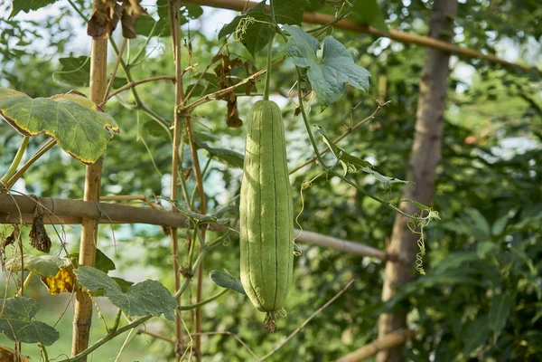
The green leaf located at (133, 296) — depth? 1.37 m
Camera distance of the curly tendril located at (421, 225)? 1.49 m
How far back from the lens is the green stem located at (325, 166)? 1.41 m
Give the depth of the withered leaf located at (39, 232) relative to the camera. 1.38 m
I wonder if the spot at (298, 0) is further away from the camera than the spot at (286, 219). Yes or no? Yes
